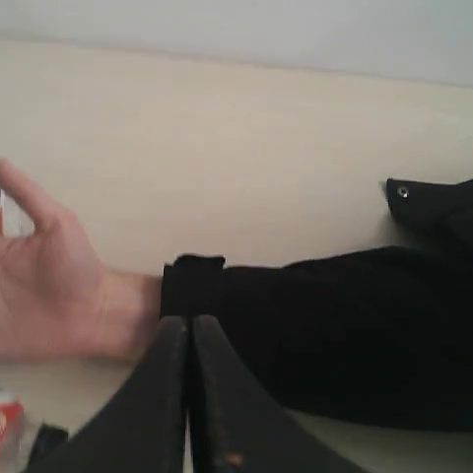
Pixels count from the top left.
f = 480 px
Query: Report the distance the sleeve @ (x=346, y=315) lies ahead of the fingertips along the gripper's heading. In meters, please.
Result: Looks like 0.186m.
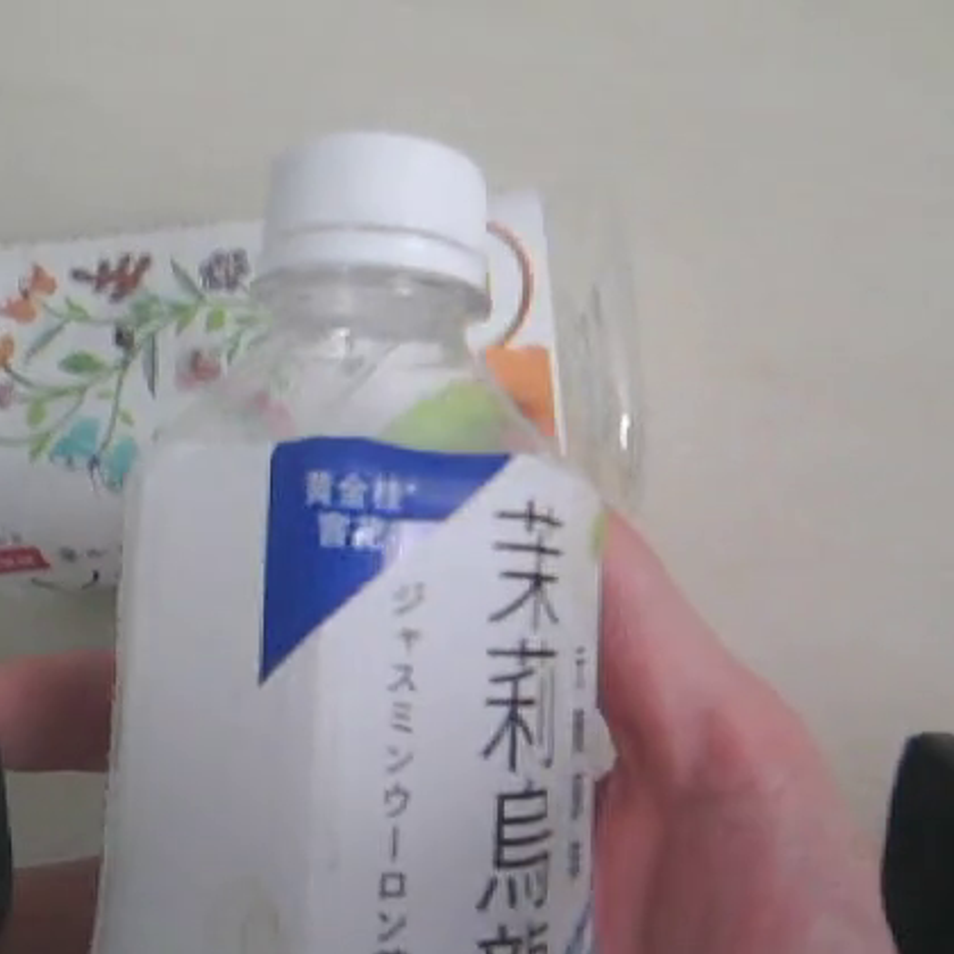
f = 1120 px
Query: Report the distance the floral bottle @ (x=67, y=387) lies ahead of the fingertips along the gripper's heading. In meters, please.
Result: Looks like 0.090m.
